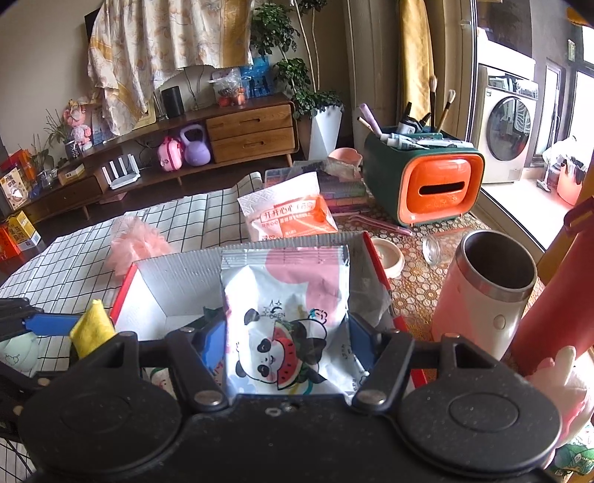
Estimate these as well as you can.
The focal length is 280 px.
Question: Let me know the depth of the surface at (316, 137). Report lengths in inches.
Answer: 63 in

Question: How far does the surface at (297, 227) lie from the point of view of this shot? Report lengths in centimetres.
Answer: 39 cm

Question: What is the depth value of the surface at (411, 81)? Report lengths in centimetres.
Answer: 114 cm

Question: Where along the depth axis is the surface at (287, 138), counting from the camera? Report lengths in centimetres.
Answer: 156 cm

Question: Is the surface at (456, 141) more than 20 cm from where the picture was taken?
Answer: Yes

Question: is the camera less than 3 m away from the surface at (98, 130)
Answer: Yes

